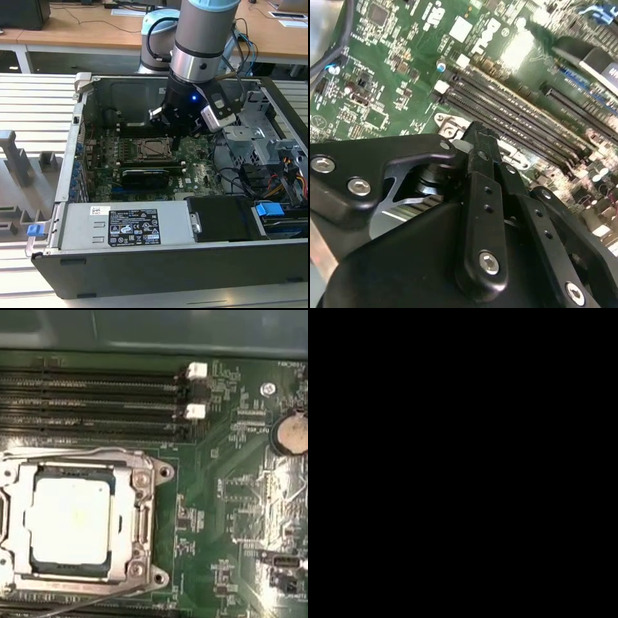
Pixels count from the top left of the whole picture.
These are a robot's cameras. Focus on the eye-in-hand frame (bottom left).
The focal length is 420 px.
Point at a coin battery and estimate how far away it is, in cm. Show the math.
Position in the image: (294, 432)
Endpoints: (281, 418), (304, 453)
Span in pixels = sqrt((304 - 281)**2 + (453 - 418)**2) = 42 px
Real span ~ 2.2 cm
Depth = focal length * real span / span in pixels = 420 * 2.2 / 42 = 22.0 cm
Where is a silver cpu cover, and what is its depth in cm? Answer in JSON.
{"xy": [12, 525], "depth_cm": 21.8}
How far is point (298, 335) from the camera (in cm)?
19.6
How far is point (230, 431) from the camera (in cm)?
22.0
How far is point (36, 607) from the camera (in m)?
0.221
